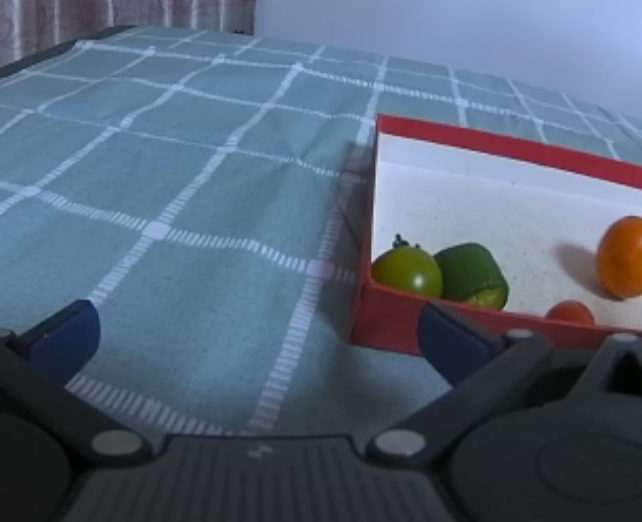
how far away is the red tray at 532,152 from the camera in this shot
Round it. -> From the viewpoint of this photo, the red tray at 532,152 is 13 inches away.
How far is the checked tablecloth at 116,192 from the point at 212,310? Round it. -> The distance of the checked tablecloth at 116,192 from the point at 212,310 is about 4 inches.
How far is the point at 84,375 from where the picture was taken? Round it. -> The distance between the lens and the point at 84,375 is 6 inches.
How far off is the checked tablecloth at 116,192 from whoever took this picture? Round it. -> From the viewpoint of this photo, the checked tablecloth at 116,192 is 10 inches away.
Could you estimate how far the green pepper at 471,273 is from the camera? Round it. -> The green pepper at 471,273 has a depth from the camera of 8 inches.
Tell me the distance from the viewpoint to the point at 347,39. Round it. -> The camera sees the point at 347,39 at a depth of 46 inches.
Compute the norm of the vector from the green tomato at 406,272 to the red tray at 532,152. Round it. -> The actual distance between the green tomato at 406,272 and the red tray at 532,152 is close to 8 inches.
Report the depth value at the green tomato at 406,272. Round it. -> The camera sees the green tomato at 406,272 at a depth of 8 inches.
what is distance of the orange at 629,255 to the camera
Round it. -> Along the camera's viewing axis, the orange at 629,255 is 9 inches out.
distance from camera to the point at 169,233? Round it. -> Seen from the camera, the point at 169,233 lies at a depth of 9 inches.
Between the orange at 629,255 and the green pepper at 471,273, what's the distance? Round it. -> A straight line from the orange at 629,255 to the green pepper at 471,273 would be 4 inches long.
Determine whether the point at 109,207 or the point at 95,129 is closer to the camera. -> Comparing the point at 109,207 and the point at 95,129, the smaller distance from the camera belongs to the point at 109,207.
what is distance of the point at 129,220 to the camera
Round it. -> The distance between the lens and the point at 129,220 is 10 inches.
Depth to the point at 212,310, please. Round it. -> The distance from the camera to the point at 212,310 comes out to 8 inches.
